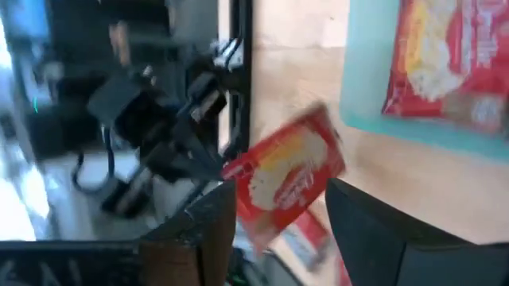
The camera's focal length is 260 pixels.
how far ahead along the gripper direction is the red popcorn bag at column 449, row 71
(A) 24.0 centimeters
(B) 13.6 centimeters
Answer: B
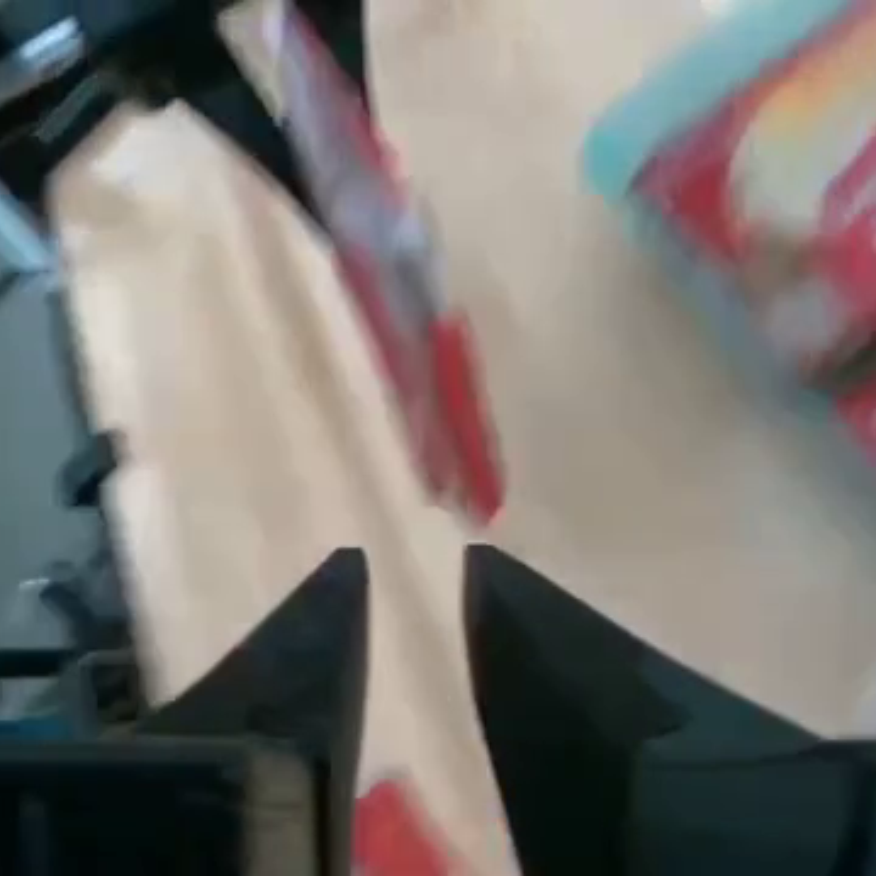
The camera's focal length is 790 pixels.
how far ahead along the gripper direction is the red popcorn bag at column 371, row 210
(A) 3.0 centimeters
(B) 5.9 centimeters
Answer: B
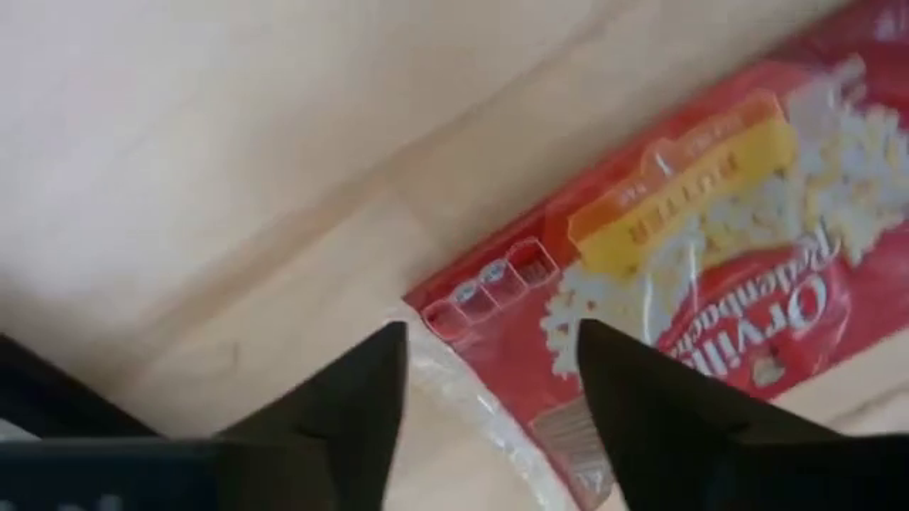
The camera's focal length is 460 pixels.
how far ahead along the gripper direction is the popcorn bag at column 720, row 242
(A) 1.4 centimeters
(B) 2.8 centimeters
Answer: B
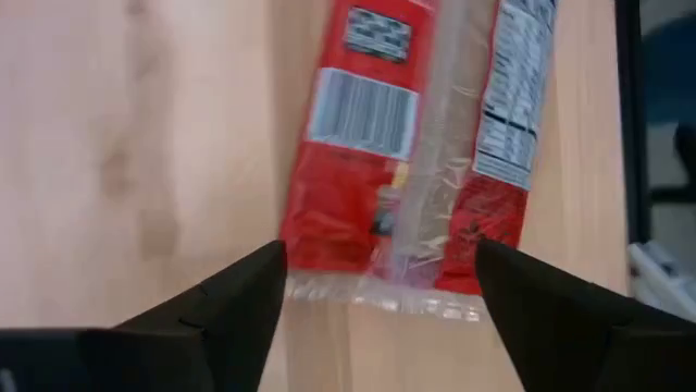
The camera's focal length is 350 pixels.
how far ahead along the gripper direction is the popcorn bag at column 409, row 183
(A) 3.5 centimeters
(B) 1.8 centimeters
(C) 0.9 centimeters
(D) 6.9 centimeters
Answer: A
